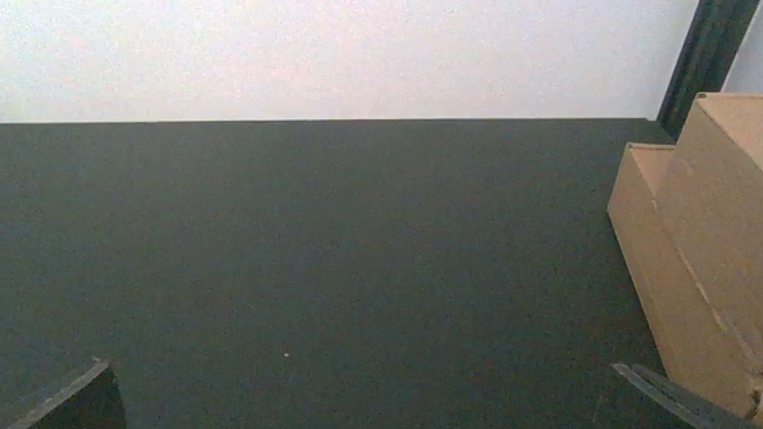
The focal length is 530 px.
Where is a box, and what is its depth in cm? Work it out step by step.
Position in the image: (718, 199)
Endpoints: (718, 94), (718, 321)
Size in pixels = 321 - 94 = 227 px
Real size ≈ 10.2 cm
Distance from the camera = focal length * real size / size in pixels = 530 * 10.2 / 227 = 23.8 cm
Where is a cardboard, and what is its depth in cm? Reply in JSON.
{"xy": [703, 358], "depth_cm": 22.1}
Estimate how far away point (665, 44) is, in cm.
45.5
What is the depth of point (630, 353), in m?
0.26
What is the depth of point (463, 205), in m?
0.36
